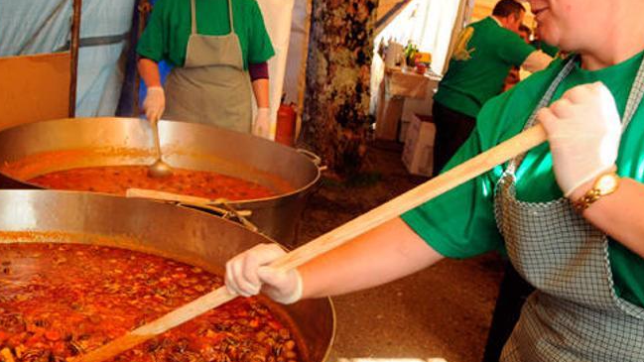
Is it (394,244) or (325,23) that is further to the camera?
(325,23)

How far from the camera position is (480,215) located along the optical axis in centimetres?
153

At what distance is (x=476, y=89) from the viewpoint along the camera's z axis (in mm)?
6036

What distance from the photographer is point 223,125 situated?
4021 mm

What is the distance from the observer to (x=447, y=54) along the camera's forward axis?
10.3 m

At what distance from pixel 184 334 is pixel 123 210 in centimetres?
55

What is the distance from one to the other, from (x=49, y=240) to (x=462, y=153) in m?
1.44

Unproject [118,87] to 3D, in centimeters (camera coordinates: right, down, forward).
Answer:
(-153, -71, 487)

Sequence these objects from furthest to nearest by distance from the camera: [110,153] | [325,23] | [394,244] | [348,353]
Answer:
[325,23] → [348,353] → [110,153] → [394,244]

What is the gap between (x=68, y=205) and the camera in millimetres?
2187

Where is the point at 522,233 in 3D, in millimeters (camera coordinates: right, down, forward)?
(432, 113, 1365)

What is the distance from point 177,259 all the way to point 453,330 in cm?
261

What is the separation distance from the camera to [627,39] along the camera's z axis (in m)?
1.32

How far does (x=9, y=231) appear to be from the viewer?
2.17 metres

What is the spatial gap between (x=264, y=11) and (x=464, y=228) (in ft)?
11.9

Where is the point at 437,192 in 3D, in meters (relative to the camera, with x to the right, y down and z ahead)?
(0.22, 0.02, 1.20)

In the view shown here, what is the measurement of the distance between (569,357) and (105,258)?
4.96 feet

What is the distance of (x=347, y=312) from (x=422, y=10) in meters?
7.28

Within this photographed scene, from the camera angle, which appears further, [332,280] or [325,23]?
[325,23]

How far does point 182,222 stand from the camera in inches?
86.3

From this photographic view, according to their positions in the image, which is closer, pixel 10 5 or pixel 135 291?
pixel 135 291

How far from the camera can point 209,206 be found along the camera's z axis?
2218 mm

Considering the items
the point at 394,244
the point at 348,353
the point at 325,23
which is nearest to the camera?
the point at 394,244
